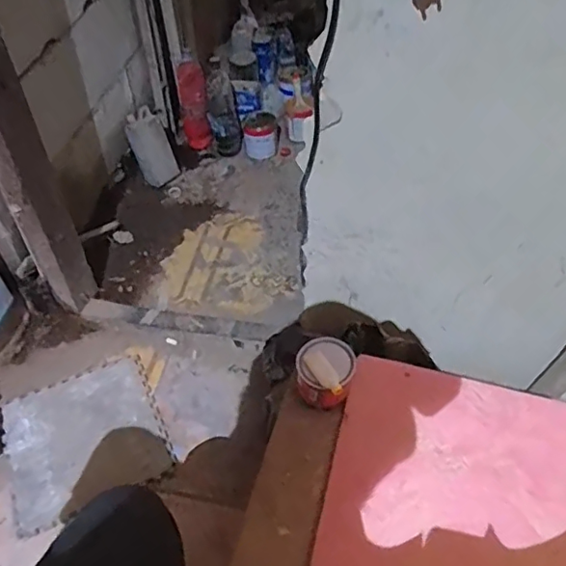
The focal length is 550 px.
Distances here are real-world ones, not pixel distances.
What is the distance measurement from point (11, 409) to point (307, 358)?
78.4 centimetres

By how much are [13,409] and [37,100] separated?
0.666 m

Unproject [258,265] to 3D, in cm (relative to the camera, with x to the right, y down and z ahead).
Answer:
(-6.3, -4.5, 144.7)

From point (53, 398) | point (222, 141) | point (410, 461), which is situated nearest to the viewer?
point (410, 461)

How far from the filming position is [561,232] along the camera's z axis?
0.894m

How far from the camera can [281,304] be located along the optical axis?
1.368 meters

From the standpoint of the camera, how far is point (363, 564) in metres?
0.605

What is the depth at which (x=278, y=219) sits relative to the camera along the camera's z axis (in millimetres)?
1523

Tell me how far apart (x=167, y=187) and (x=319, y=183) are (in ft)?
2.739

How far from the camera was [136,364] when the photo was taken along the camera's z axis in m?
1.254

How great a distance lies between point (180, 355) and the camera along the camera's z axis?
125.7cm

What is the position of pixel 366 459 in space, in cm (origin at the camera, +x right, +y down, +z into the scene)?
(10.3, 21.6, 67.7)

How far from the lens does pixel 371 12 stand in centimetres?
66.0

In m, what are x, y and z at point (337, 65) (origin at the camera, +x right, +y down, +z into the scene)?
(0.071, -0.283, 0.718)

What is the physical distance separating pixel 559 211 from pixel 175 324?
0.825m

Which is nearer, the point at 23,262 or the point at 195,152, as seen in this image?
the point at 23,262

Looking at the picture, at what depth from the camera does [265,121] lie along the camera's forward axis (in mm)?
1627

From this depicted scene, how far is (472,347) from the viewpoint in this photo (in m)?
1.118

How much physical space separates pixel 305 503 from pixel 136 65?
1.300 metres

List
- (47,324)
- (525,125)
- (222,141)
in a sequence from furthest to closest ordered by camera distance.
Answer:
(222,141), (47,324), (525,125)

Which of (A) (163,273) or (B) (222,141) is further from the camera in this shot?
(B) (222,141)

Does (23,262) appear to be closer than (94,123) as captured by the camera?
Yes

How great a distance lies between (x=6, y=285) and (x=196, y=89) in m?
0.798
